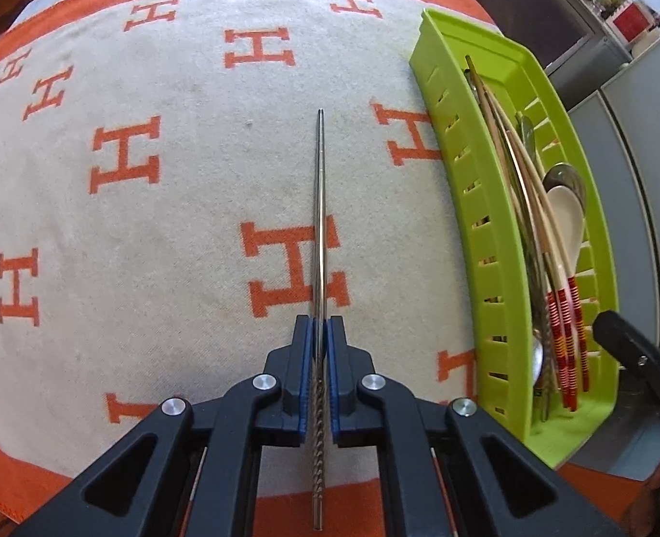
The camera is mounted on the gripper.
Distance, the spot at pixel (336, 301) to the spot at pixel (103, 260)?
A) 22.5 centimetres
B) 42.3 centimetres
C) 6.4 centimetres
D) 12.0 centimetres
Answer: D
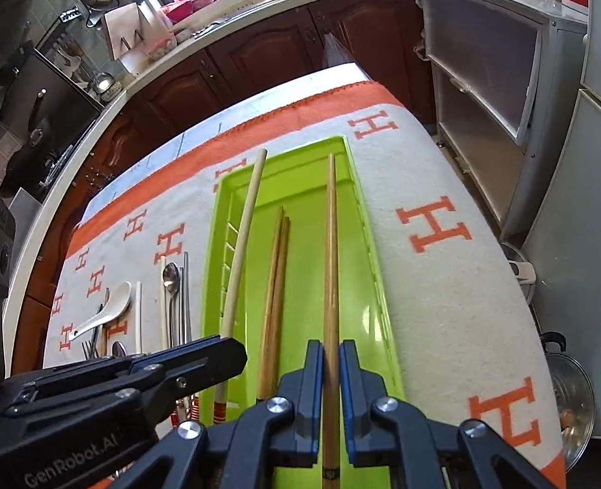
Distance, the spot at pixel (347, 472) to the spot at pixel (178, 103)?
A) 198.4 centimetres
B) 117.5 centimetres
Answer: B
